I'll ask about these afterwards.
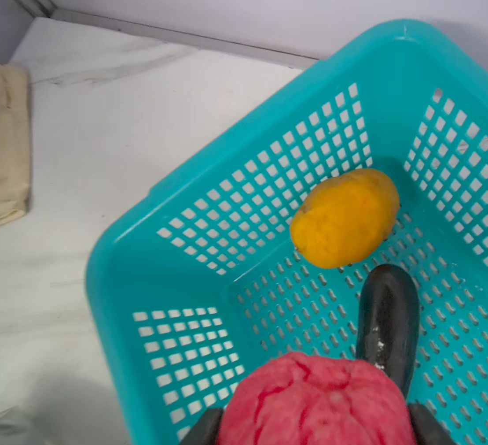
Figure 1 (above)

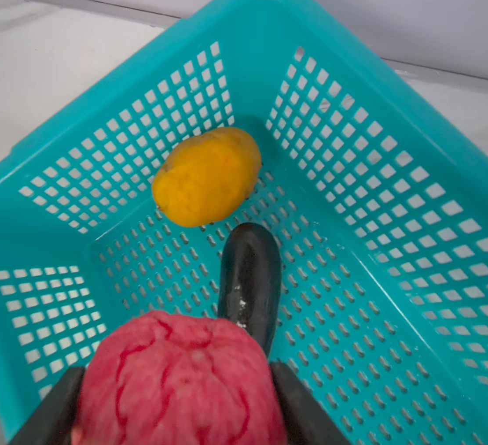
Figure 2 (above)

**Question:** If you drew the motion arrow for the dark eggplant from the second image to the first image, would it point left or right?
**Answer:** Right.

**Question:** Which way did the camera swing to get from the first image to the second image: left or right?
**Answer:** Right.

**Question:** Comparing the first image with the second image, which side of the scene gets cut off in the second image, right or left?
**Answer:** Left.

